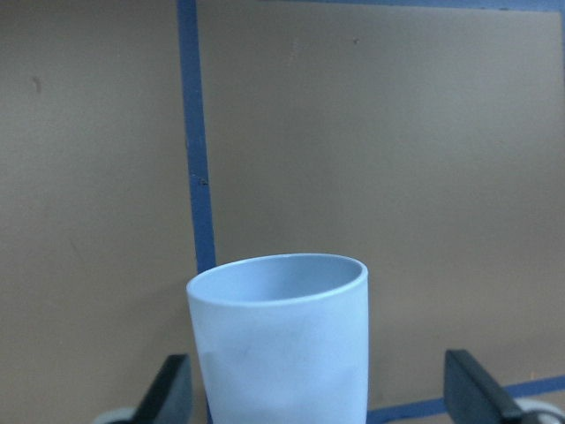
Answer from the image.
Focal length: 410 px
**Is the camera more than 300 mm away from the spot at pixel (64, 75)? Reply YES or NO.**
NO

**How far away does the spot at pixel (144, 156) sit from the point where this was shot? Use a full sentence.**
The estimated depth of the spot at pixel (144, 156) from the camera is 210 mm.

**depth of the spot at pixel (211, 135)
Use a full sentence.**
From where the picture was taken, the spot at pixel (211, 135) is about 217 mm away.

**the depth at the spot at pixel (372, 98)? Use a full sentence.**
The camera is separated from the spot at pixel (372, 98) by 236 mm.

